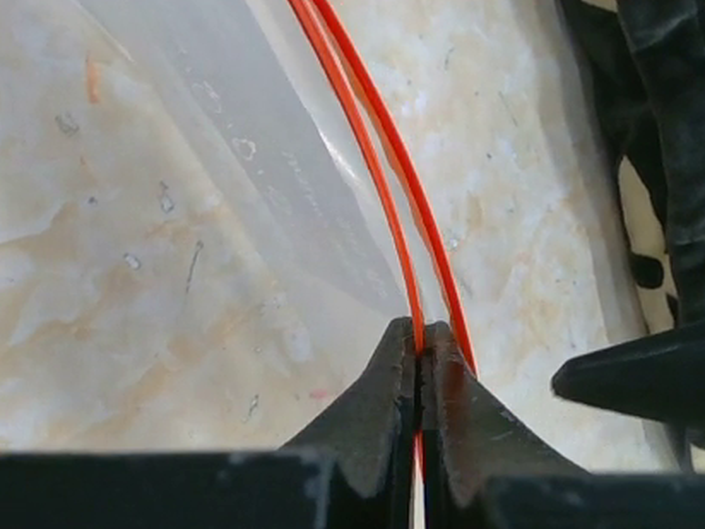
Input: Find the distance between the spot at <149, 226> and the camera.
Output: about 232 mm
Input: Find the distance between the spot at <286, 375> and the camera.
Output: about 263 mm
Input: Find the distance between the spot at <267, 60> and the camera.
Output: about 272 mm
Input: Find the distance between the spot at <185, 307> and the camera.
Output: about 238 mm
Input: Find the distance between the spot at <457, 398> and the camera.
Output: about 99 mm
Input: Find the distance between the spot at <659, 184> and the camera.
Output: about 409 mm
